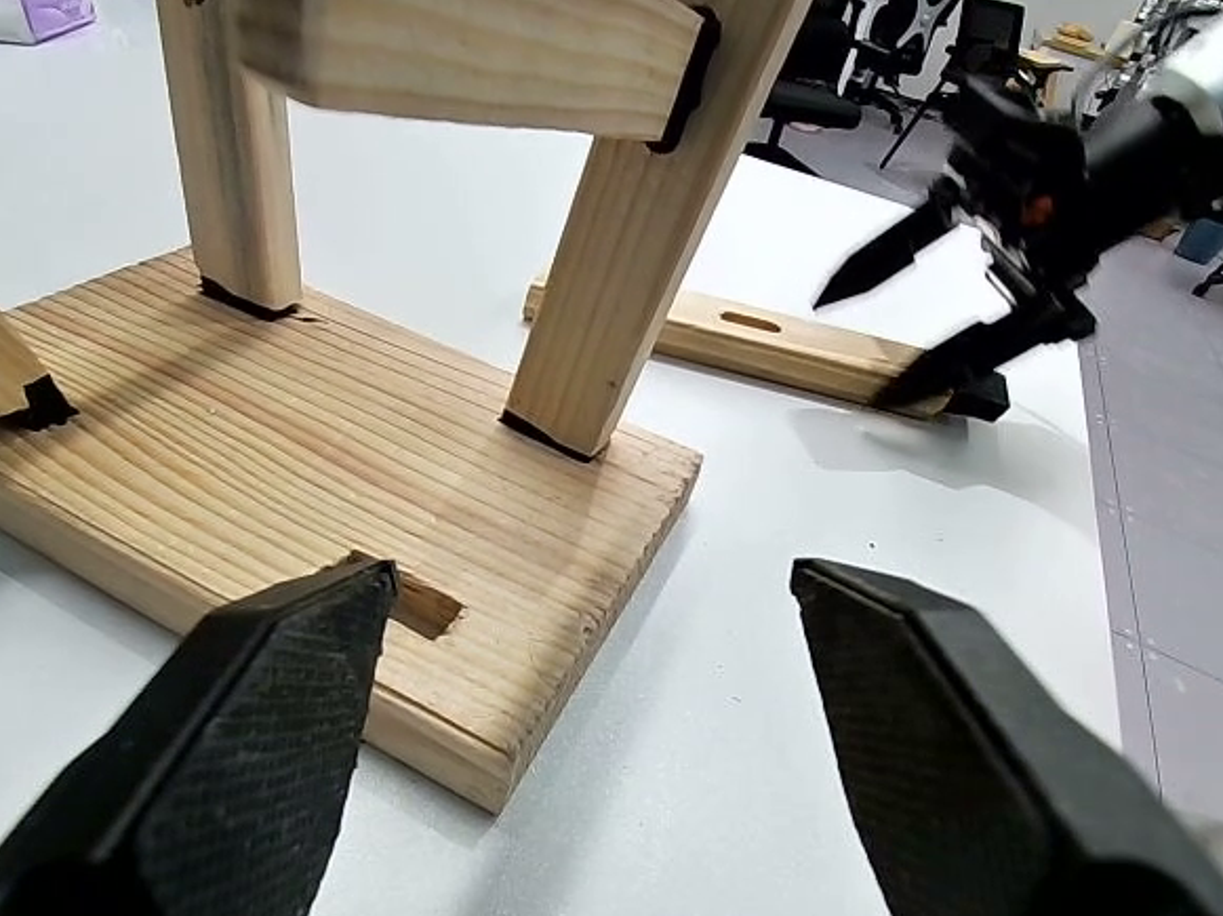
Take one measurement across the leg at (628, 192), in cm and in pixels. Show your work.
Real span ≈ 3.9 cm
Edges: (584, 172), (704, 227)
Span in the image = √((704 - 584)² + (227 - 172)²) = 132 px
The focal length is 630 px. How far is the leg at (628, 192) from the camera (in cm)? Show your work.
Depth = focal length × real span / span in the image = 630 × 3.9 / 132 = 18.6 cm
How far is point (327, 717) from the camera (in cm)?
7.6
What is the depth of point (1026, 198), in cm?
26.8
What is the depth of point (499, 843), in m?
0.155
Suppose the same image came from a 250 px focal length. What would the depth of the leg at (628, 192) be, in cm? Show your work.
Depth = focal length × real span / span in the image = 250 × 3.9 / 132 = 7.4 cm
